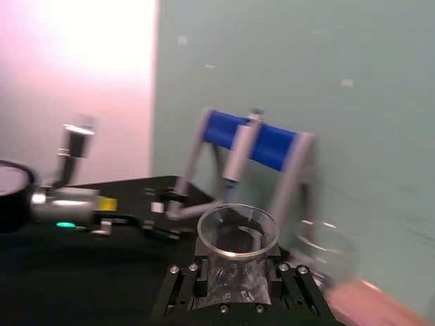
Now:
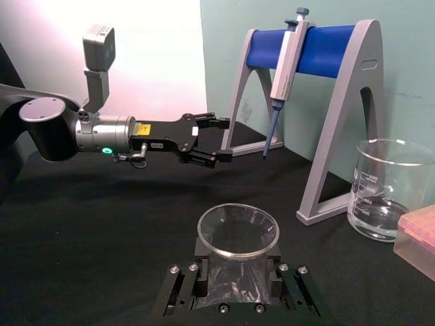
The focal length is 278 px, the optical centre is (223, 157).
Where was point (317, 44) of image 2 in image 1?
[268, 141]
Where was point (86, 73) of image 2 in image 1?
[63, 156]
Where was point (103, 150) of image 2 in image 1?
[58, 224]
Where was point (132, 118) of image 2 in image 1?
[98, 194]
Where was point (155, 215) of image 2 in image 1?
[107, 290]
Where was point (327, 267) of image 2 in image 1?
out of view
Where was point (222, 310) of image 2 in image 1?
on the gripper
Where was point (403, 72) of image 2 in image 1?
[331, 170]
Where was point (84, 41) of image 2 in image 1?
[67, 131]
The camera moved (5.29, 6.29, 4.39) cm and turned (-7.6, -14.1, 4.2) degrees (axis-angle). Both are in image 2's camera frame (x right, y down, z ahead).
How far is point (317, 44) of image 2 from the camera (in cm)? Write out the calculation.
In image 1: (268, 141)
Lens distortion: small
Corrected for the turn = (268, 141) rotated by (7.6, 14.1, -4.2) degrees = (341, 94)
Disparity in y = 94 - 44 = 50 px
Pixels from centre = 94 - 157 = -63 px
Depth = (focal length * move down - pixels from centre * move ahead) / disparity = (278 * 6.29 - (-63) * 4.39) / 50 = (1748.62 - (-276.57)) / 50 = 2025.19 / 50 = 40.5 cm
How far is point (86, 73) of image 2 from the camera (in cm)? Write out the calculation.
In image 1: (63, 156)
Lens distortion: small
Corrected for the turn = (63, 156) rotated by (7.6, 14.1, -4.2) degrees = (143, 129)
Disparity in x = 143 - 86 = 57 px
Pixels from centre = 143 - 223 = -80 px
Depth = (focal length * move right - pixels from centre * move ahead) / disparity = (278 * 5.29 - (-80) * 4.39) / 57 = (1470.62 - (-351.2)) / 57 = 1821.82 / 57 = 32.0 cm
